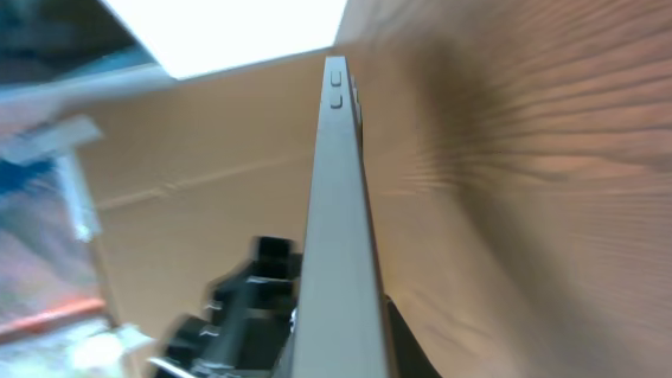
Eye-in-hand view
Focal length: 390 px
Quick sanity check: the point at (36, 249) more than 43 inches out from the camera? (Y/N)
N
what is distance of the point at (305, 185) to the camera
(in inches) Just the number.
33.3
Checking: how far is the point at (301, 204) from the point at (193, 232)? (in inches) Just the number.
9.2
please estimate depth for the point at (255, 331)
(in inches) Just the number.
11.5
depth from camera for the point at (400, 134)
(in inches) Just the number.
22.5
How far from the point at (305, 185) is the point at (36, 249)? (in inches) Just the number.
21.9
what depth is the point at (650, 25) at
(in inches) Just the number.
7.3
